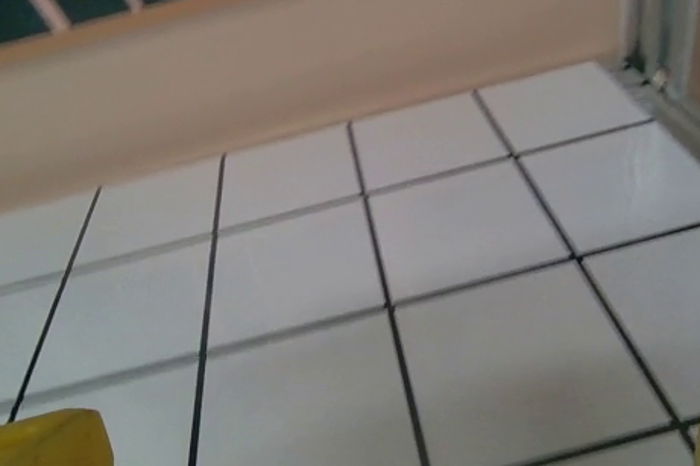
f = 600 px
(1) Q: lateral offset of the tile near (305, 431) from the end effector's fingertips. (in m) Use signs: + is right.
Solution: -0.039
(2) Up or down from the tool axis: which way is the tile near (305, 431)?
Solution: down
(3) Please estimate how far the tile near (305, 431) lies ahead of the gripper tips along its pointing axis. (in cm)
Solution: 12.6
